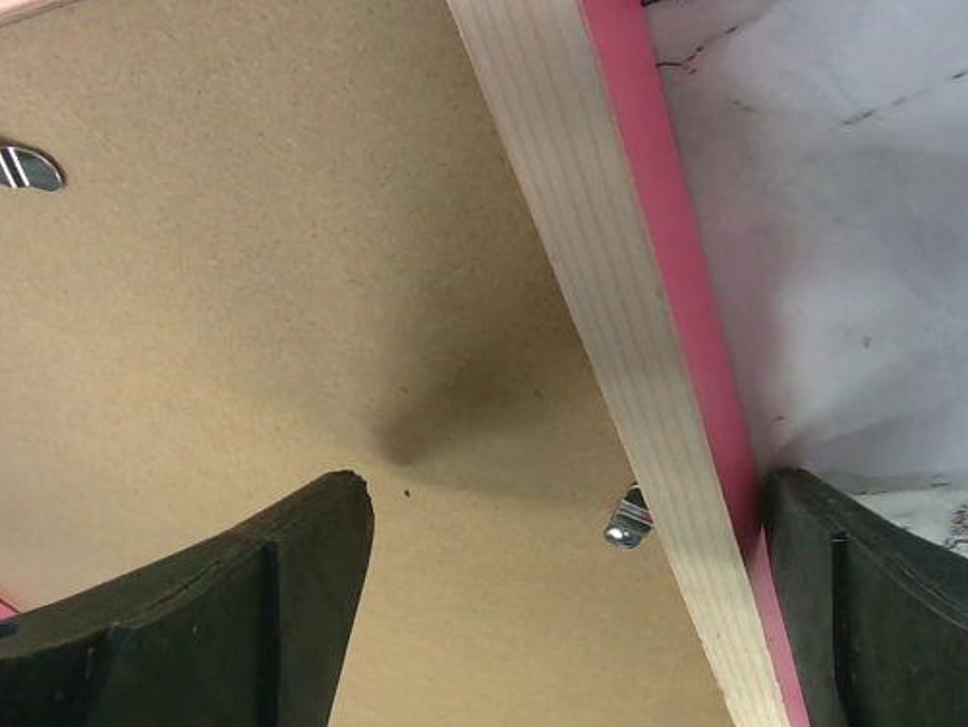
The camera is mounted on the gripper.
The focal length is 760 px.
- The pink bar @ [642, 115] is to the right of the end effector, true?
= yes
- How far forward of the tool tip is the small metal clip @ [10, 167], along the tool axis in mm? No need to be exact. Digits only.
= 35
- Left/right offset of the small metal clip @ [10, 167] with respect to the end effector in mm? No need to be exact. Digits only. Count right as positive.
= -98
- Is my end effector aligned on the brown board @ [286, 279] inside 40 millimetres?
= no
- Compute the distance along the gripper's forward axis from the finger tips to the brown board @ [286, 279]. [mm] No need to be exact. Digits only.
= 21
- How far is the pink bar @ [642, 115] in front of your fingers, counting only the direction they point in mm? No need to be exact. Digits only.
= 6
